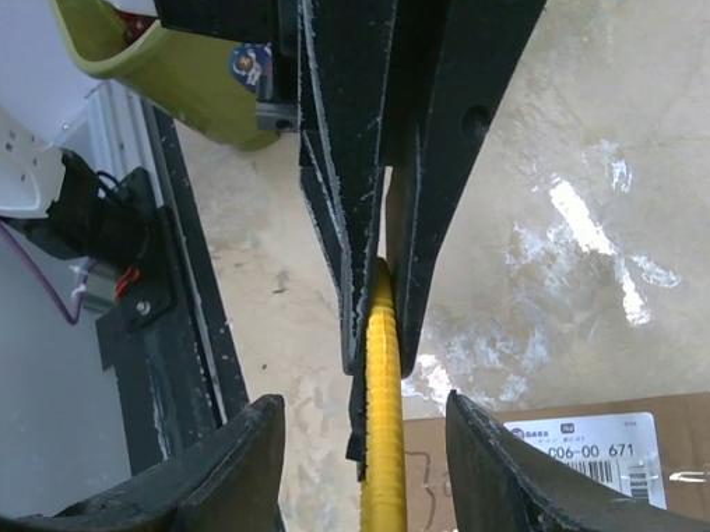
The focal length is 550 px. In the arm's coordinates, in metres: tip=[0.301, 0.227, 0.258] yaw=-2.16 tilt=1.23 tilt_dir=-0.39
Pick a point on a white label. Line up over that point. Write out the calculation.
White label: pixel (612, 448)
Where the gripper would land: (364, 406)
Gap right in the picture ≈ 0.049 m
Gap up in the picture ≈ 0.003 m
Picture right, in the arm's axes = (cos(yaw), sin(yaw)) = (cos(-2.16), sin(-2.16)) = (-0.556, -0.831)
Picture up, in the arm's axes = (-sin(yaw), cos(yaw)) = (0.831, -0.556)
Move = gap right × picture right + gap up × picture up = 0.049 × (-0.556, -0.831) + 0.003 × (0.831, -0.556) = (-0.025, -0.042) m
Target = tip + move = (0.301, 0.227) + (-0.025, -0.042) = (0.276, 0.185) m
Length of the move = √((-0.025)² + (-0.042)²) = 0.049 m
Lined up already (within 0.02 m)? 0.049 ≥ 0.02, so no
